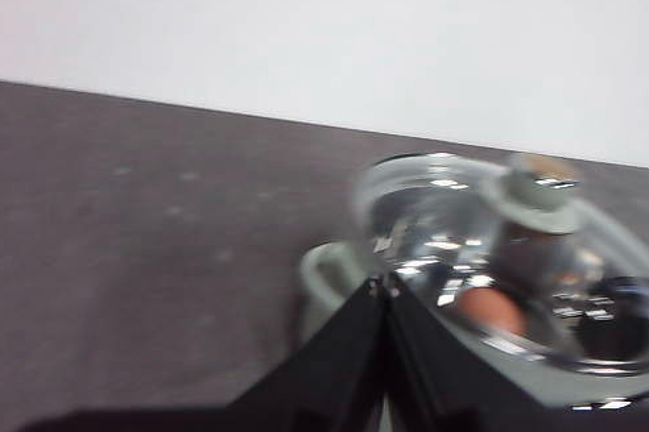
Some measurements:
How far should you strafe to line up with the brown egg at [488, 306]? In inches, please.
2.9 inches right
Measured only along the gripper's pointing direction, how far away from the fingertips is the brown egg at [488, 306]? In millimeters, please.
approx. 248 millimeters
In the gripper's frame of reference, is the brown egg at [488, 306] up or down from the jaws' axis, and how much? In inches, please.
6.5 inches down
